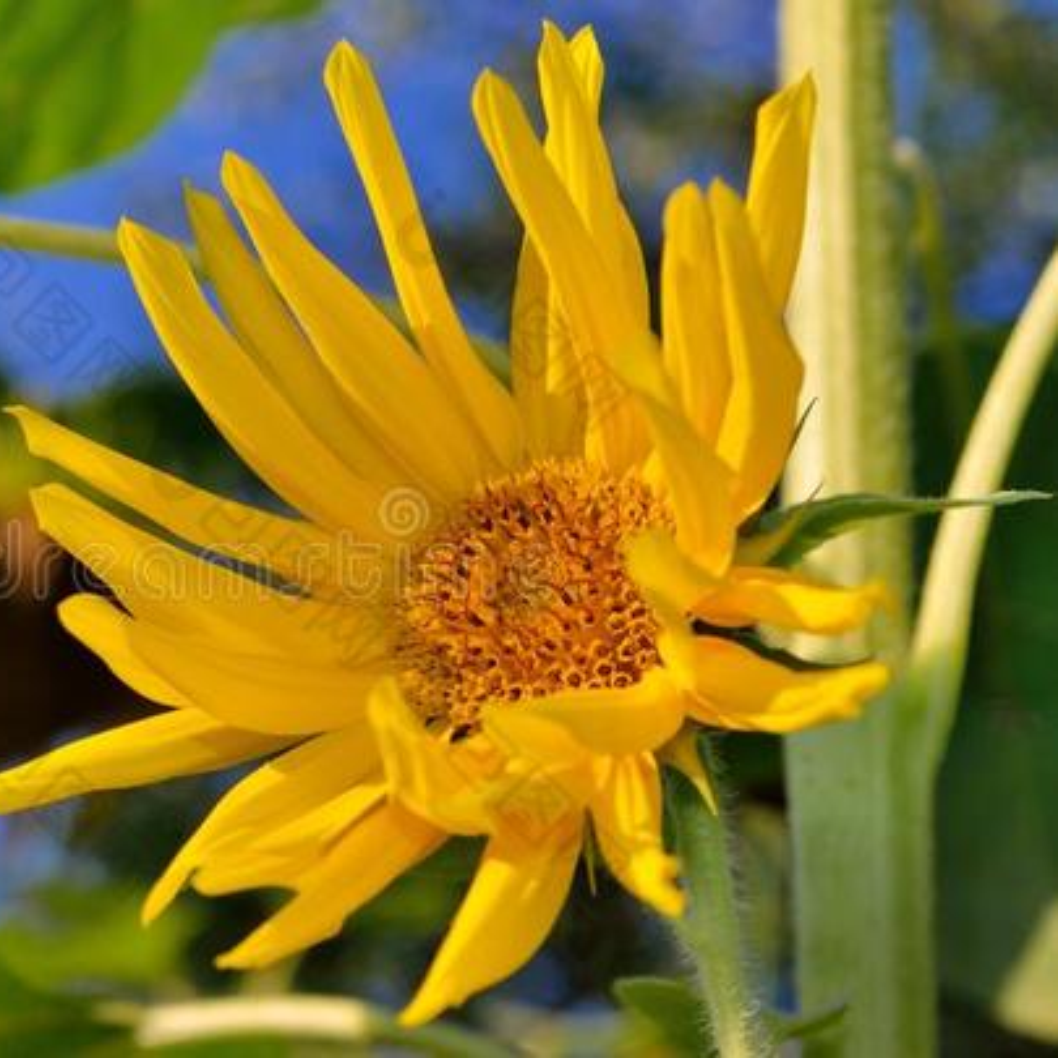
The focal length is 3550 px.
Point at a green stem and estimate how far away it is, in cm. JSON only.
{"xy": [24, 236], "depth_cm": 60.0}
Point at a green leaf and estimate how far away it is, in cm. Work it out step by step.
Position in the image: (847, 518)
Edge pixels: (740, 542), (1048, 495)
Size in pixels = sqrt((1048 - 740)**2 + (542 - 495)**2) = 312 px
Real size ~ 3.9 cm
Distance = focal length * real size / size in pixels = 3550 * 3.9 / 312 = 44.4 cm
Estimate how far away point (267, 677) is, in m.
0.460
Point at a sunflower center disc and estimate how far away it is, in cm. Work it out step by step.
Position in the image: (529, 594)
Edge pixels: (411, 701), (646, 484)
Size in pixels = sqrt((646 - 411)**2 + (701 - 484)**2) = 320 px
Real size ~ 4.5 cm
Distance = focal length * real size / size in pixels = 3550 * 4.5 / 320 = 49.9 cm
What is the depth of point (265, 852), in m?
0.451
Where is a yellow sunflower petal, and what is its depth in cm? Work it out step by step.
Position in the image: (414, 252)
Edge pixels: (335, 48), (502, 466)
Size in pixels = sqrt((502 - 335)**2 + (466 - 48)**2) = 450 px
Real size ~ 6.2 cm
Distance = focal length * real size / size in pixels = 3550 * 6.2 / 450 = 48.9 cm
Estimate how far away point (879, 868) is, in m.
0.534
